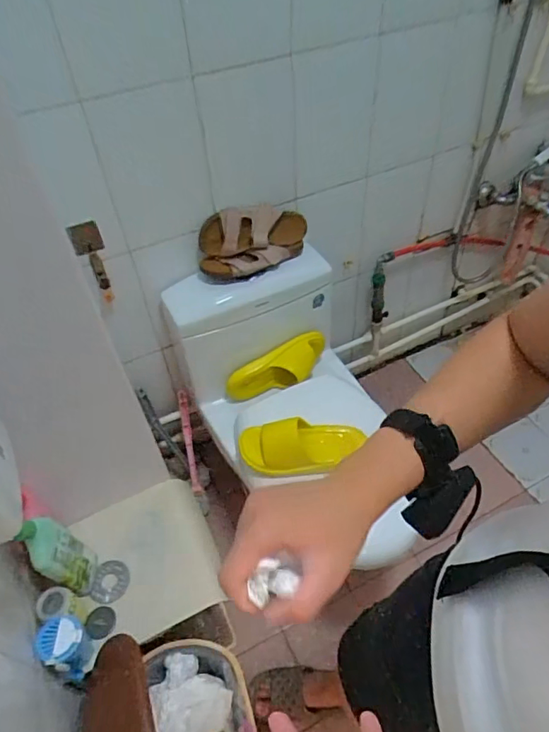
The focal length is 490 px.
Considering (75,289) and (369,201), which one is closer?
(75,289)

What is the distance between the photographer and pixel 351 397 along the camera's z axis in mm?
1224

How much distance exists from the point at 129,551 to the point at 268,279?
2.108 feet

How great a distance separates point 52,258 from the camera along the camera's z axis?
0.940 m

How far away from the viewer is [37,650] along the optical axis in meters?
0.813

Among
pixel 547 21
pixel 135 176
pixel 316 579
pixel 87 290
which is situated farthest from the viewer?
pixel 547 21

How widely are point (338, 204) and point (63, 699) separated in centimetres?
115.0

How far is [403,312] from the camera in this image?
156.1cm

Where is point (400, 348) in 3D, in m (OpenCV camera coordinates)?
(0.427, -0.059, 1.669)

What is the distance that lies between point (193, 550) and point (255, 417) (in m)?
0.332

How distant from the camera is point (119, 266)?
1020 millimetres

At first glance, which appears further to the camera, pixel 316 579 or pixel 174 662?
pixel 174 662

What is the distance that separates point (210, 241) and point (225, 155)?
0.187 metres

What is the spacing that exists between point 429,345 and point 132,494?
1.142 m

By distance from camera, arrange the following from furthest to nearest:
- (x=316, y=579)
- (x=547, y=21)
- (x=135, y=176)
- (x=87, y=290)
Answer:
(x=547, y=21) > (x=87, y=290) > (x=135, y=176) > (x=316, y=579)

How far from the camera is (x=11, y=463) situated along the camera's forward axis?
60.3 cm

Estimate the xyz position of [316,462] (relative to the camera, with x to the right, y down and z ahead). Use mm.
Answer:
(87, 198, 1014)

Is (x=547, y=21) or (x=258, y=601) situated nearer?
(x=258, y=601)

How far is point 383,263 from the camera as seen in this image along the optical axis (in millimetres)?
1389

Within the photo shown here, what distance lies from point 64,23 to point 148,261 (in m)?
0.441

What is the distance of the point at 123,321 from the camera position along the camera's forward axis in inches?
43.72

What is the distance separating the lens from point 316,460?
3.327ft

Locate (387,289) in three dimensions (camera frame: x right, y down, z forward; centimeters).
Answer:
(33.1, -22.5, 144.8)
